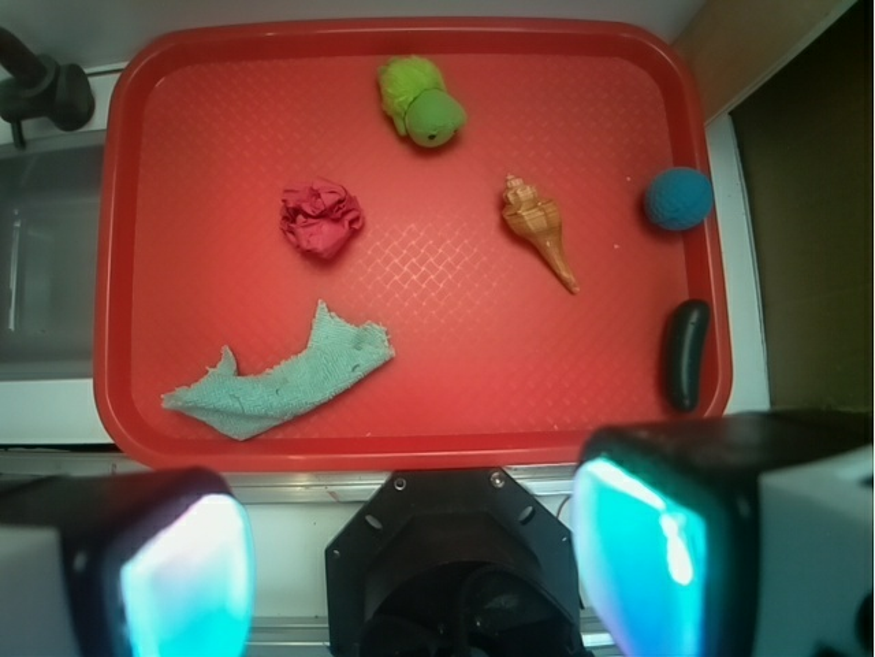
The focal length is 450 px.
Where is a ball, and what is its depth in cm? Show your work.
Location: (678, 199)
Edge pixels: (644, 199), (712, 199)
Size in the image = 712 - 644 = 68 px
Actual size ~ 4.3 cm
Distance = focal length * actual size / size in the image = 450 * 4.3 / 68 = 28.5 cm
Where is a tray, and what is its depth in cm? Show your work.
Location: (512, 366)
Edge pixels: (100, 253), (717, 234)
Size in the image = sqrt((717 - 100)**2 + (253 - 234)**2) = 617 px
Actual size ~ 41.1 cm
Distance = focal length * actual size / size in the image = 450 * 41.1 / 617 = 30.0 cm
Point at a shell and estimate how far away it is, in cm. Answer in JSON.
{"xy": [533, 218], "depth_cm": 28.9}
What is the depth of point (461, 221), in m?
0.307
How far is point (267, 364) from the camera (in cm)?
29.3
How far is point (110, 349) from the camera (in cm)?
27.9
